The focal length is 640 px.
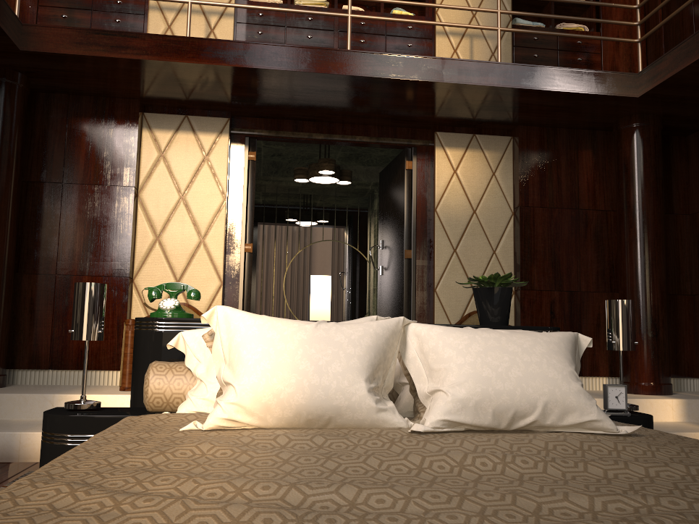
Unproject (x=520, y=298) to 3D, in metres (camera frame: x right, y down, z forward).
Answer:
(1.22, 0.26, 4.59)

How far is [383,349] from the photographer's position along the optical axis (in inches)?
62.8

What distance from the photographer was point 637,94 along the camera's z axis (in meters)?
4.18

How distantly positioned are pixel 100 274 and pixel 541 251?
10.0 feet

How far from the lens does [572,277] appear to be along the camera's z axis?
4655 millimetres

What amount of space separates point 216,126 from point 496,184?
2075mm

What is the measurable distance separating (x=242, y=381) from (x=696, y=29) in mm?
4537

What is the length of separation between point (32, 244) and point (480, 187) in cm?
311

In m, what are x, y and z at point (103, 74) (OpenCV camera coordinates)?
(-1.52, -1.16, 3.98)

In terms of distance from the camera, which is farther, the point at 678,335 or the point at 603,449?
the point at 678,335

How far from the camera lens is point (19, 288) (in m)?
4.12

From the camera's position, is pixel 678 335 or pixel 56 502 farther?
pixel 678 335

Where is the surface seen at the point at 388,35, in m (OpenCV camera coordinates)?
(0.29, -1.71, 4.85)

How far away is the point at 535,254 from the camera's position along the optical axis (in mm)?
4638

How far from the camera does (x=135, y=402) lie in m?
2.16

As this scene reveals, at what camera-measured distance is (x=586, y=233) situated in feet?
15.5

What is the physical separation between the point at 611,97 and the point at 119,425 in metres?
3.76

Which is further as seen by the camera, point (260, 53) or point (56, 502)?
point (260, 53)

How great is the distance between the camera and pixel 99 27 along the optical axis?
4.55 m

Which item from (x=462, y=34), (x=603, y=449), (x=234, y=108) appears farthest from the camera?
(x=462, y=34)

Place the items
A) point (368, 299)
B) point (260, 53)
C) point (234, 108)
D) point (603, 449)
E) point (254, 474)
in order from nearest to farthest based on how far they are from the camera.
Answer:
1. point (254, 474)
2. point (603, 449)
3. point (260, 53)
4. point (234, 108)
5. point (368, 299)

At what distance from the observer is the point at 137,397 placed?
2.15 meters

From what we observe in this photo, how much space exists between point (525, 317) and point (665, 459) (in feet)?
11.2
